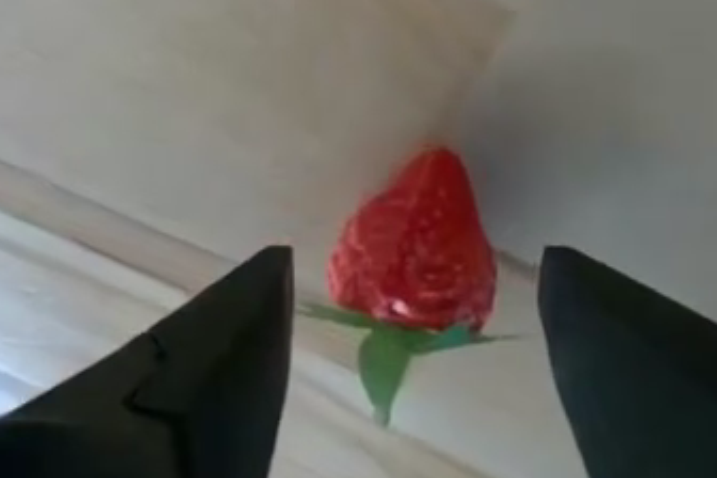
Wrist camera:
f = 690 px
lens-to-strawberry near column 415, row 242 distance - 12 cm
